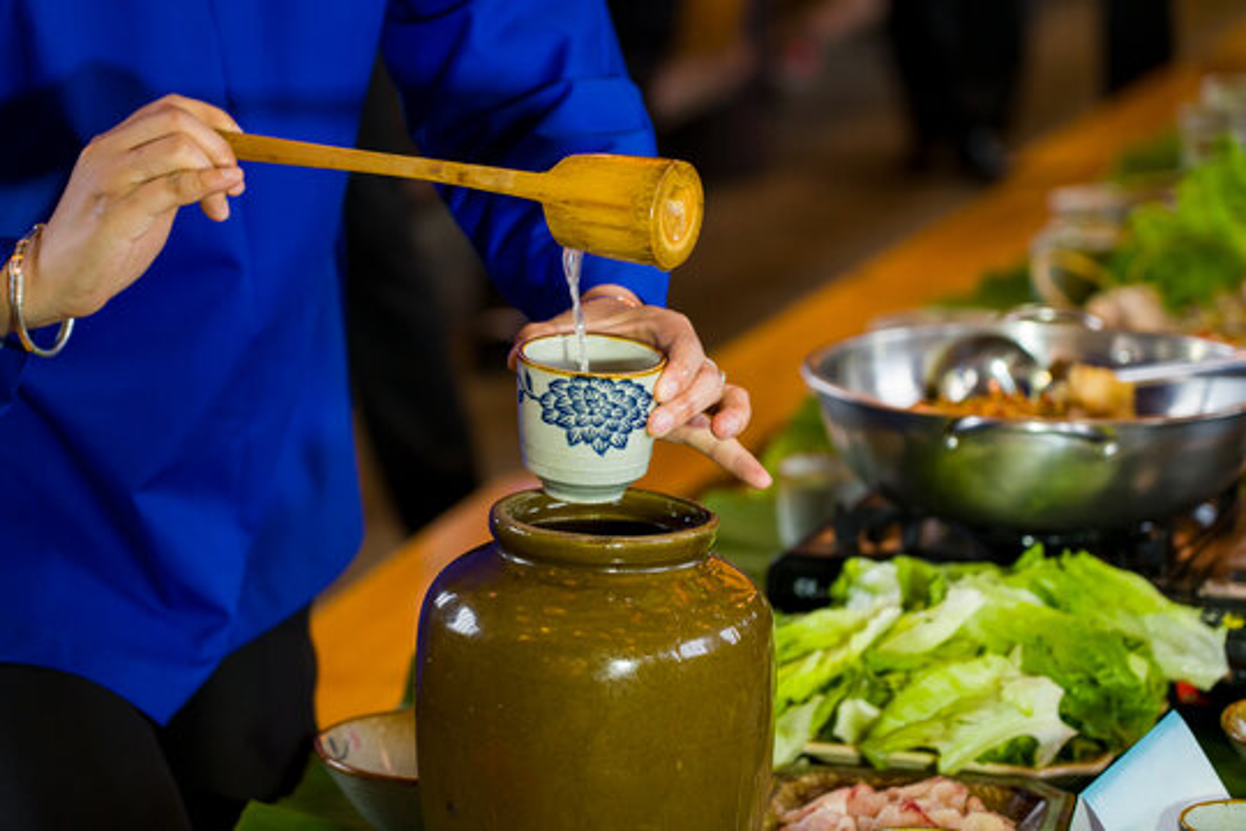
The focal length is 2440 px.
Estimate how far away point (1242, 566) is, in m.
1.69
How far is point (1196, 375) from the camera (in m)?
1.85
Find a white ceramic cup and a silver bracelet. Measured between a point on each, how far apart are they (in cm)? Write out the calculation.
White ceramic cup: pixel (587, 414), depth ≈ 126.8 cm
Silver bracelet: pixel (21, 298), depth ≈ 133.8 cm
Offset in the image plane ≈ 31.7 cm
Depth offset = 133.8 - 126.8 = 7.0 cm
Distance = √(offset in the image plane² + depth offset²) = √(31.7² + 7.0²) = 32.5 cm
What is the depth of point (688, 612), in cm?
121.1
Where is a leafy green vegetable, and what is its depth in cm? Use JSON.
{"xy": [988, 659], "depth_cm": 153.7}
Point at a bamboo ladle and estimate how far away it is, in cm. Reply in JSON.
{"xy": [564, 195], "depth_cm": 128.1}
